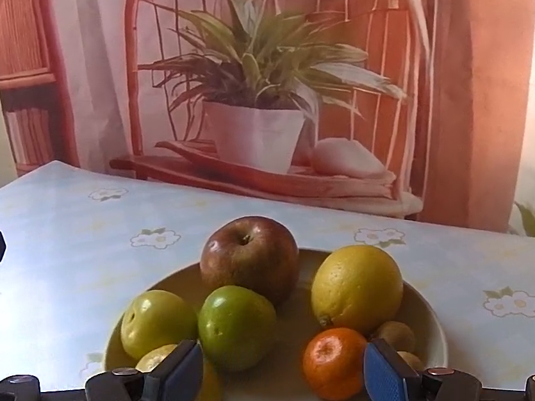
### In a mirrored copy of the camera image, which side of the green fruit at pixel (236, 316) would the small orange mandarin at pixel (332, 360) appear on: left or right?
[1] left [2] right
[1] left

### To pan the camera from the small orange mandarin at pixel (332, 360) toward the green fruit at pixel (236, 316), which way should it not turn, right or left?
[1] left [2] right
[2] right

